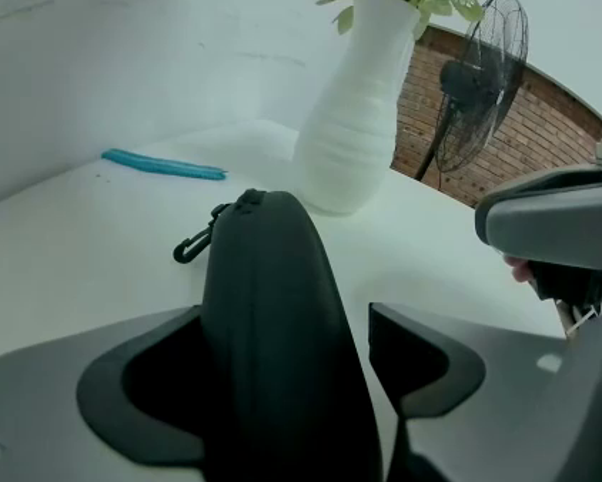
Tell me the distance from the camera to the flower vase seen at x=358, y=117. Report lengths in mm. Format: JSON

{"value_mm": 154}

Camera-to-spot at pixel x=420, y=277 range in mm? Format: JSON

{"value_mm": 191}

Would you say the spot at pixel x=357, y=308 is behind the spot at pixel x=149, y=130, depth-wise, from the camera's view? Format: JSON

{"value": false}

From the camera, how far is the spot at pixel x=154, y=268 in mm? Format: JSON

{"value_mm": 131}

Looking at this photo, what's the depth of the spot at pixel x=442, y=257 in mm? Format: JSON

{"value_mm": 222}

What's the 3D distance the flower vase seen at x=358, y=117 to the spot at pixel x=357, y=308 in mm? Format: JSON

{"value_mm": 148}

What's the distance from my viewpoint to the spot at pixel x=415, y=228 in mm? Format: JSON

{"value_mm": 248}

